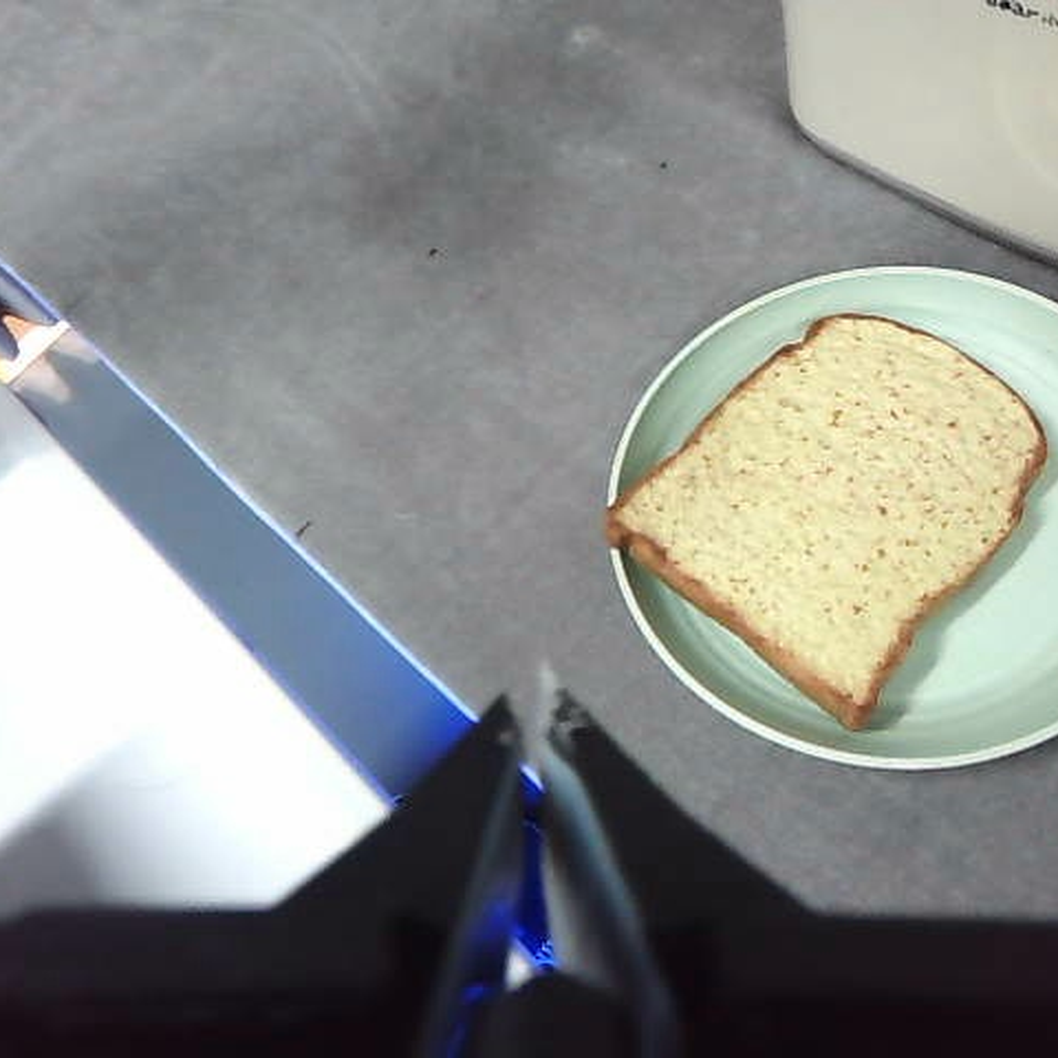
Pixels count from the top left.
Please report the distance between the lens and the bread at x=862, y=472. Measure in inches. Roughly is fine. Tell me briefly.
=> The bread at x=862, y=472 sits 14 in from the camera.
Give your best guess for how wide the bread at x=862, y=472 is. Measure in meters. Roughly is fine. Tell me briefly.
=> Width-wise, the bread at x=862, y=472 comes in at 0.11 m.
